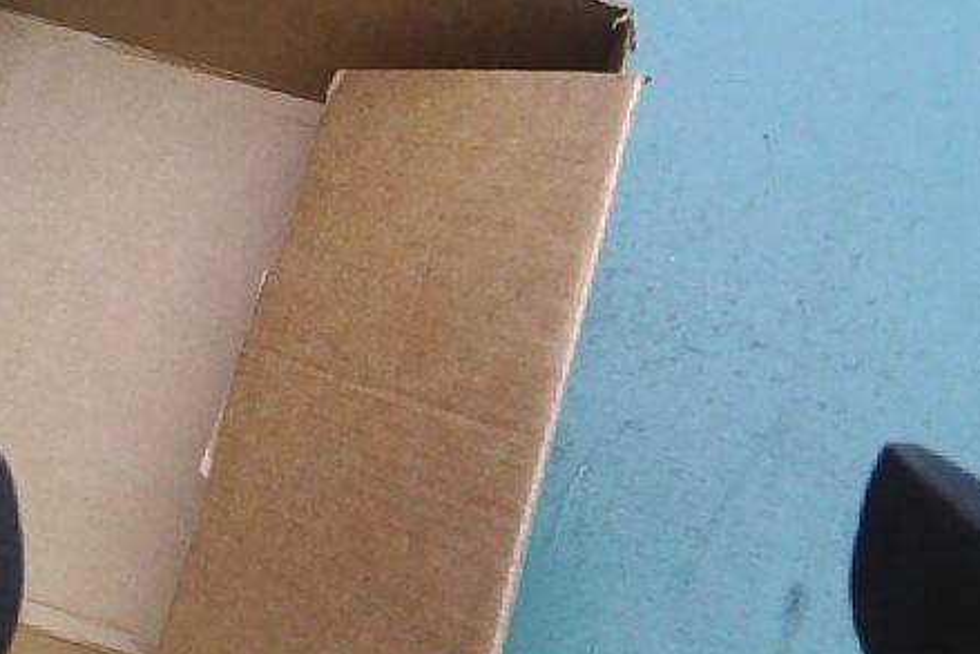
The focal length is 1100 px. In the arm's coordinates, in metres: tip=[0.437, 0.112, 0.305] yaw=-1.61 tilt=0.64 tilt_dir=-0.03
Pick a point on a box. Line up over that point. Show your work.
Box: pixel (217, 217)
Going straight down, the gripper lands at: (424, 534)
Gap right in the image: about -0.069 m
Gap up in the image: about 0.098 m
Image right, in the arm's axes = (cos(yaw), sin(yaw)) = (cos(-1.61), sin(-1.61)) = (-0.039, -0.999)
Image up, in the arm's axes = (-sin(yaw), cos(yaw)) = (0.999, -0.039)
Move = gap right * image right + gap up * image up = -0.069 * (-0.039, -0.999) + 0.098 * (0.999, -0.039) = (0.101, 0.065) m
Goal = tip + move = (0.437, 0.112) + (0.101, 0.065) = (0.538, 0.177) m
Distance to move = sqrt(0.101^2 + 0.065^2) = 0.120 m
Lined up to begin with (within 0.02 m)? 0.120 >= 0.02, so no
